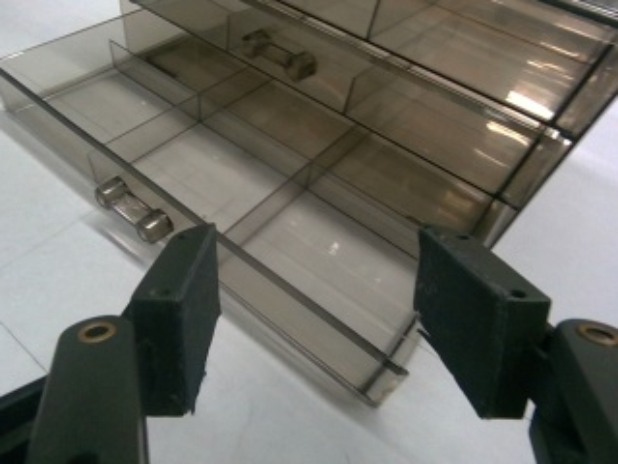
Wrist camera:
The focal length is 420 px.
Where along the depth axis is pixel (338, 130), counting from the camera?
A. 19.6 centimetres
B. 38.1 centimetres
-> A.
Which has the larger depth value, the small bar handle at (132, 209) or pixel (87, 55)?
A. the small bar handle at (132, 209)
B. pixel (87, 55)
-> B.
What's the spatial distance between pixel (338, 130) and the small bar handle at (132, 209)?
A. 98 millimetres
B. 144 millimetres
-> A.
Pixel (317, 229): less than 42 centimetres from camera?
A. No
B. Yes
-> B.
